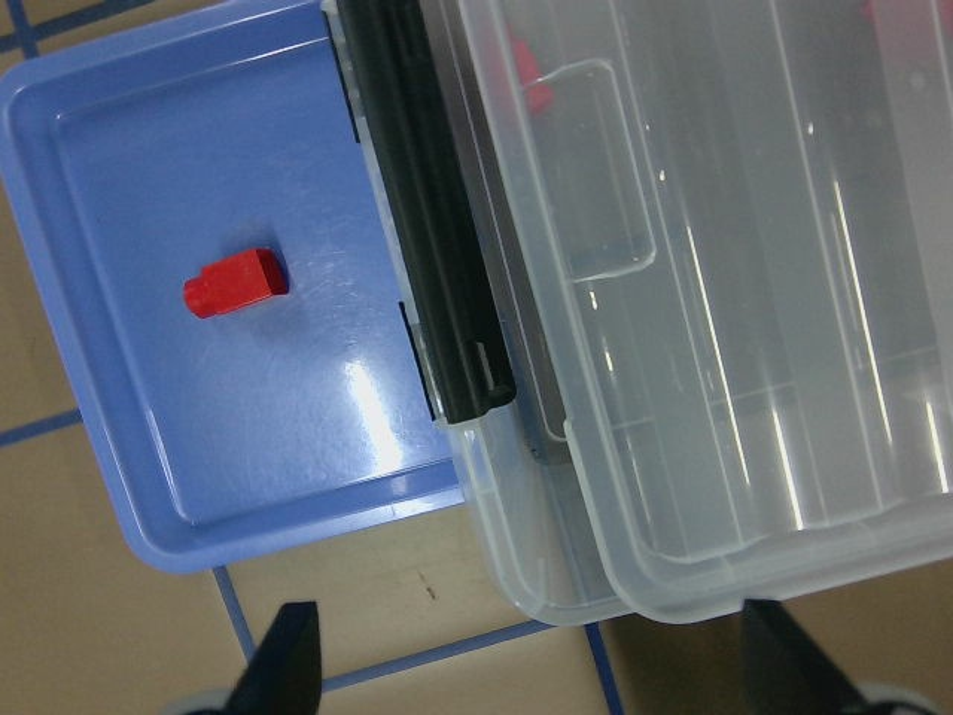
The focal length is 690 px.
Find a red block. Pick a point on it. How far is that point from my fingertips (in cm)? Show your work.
Where the fingertips would meet: at (533, 608), depth ≈ 16.0 cm
Red block: at (243, 279), depth ≈ 42.7 cm
Ahead = object depth - fingertip depth = 42.7 - 16.0 = 26.7 cm
Right of the fingertips ≈ -16.0 cm
Down from the fingertips ≈ -10.7 cm
Straight-line distance = √(ahead² + right² + down²) = √(26.7² + (-16.0)² + (-10.7)²) = 32.9 cm
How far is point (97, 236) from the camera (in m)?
0.455
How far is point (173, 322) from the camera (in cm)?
46.1
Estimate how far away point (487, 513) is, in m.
0.296
